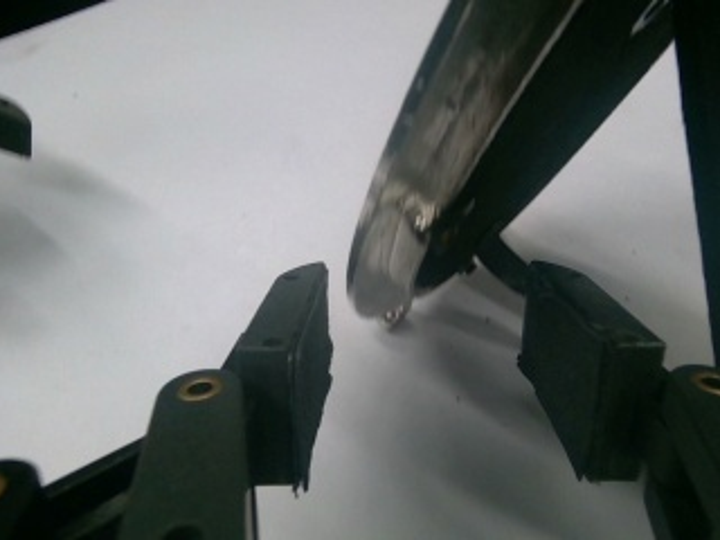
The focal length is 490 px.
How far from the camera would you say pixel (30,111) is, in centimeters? around 31.5 cm
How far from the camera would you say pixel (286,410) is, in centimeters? around 7.2 cm
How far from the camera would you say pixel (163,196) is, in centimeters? around 23.7 cm
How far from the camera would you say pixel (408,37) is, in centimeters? around 32.9 cm
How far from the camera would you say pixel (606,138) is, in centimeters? around 22.9 cm
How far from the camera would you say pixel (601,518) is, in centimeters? around 12.1 cm
